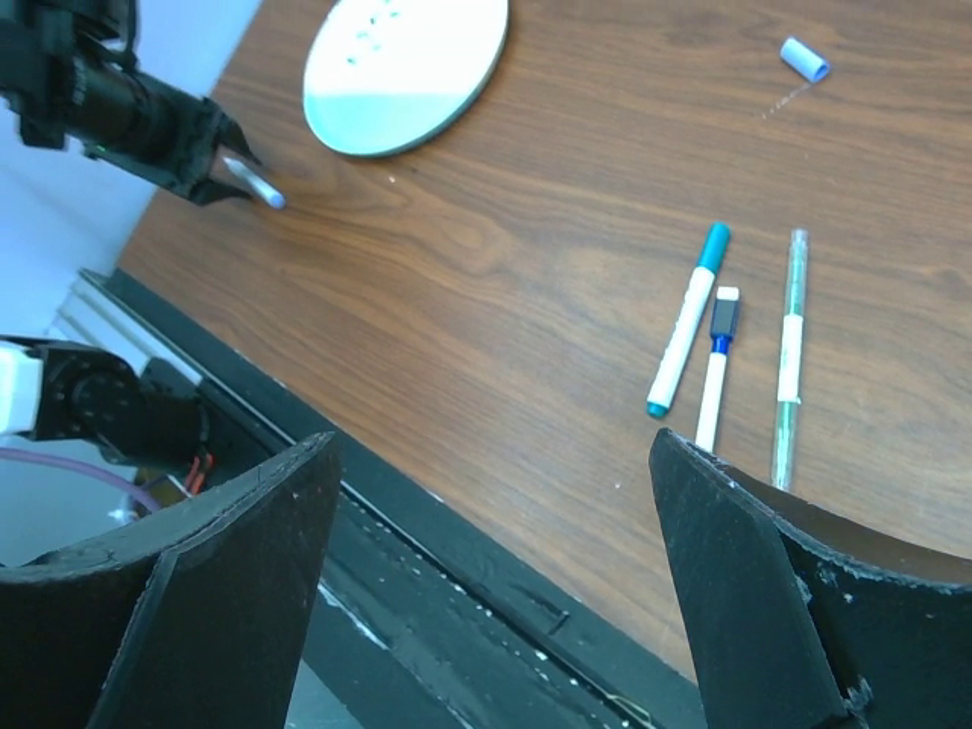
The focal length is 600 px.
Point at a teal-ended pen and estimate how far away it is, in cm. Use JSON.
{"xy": [717, 242], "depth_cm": 35.8}
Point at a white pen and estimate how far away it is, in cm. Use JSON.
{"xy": [268, 193], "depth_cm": 54.3}
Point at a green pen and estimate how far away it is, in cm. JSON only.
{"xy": [792, 345], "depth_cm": 32.6}
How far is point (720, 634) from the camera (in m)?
0.101
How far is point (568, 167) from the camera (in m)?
0.425
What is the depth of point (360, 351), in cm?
46.7
